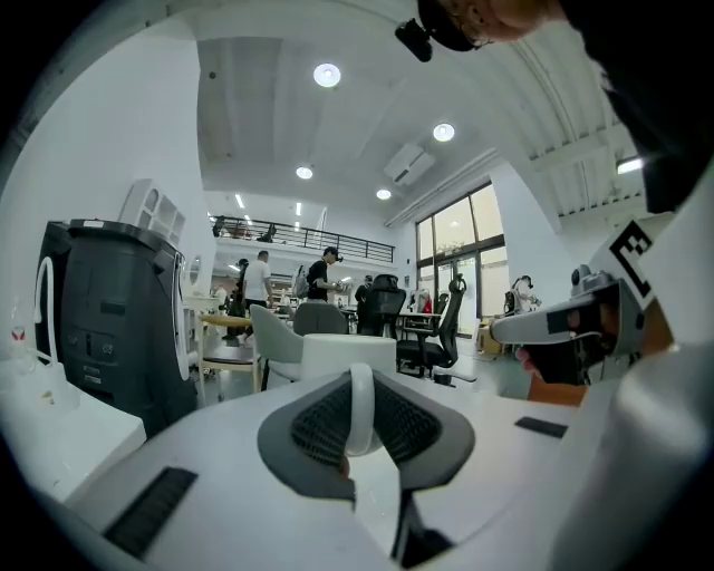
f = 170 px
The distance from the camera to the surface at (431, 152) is 396.3 centimeters.
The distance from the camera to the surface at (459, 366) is 217.8 centimeters.
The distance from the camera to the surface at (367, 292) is 157.3 centimeters.
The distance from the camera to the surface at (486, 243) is 368.2 centimeters.
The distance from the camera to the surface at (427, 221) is 582.4 centimeters.
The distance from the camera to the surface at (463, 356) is 273.6 centimeters.
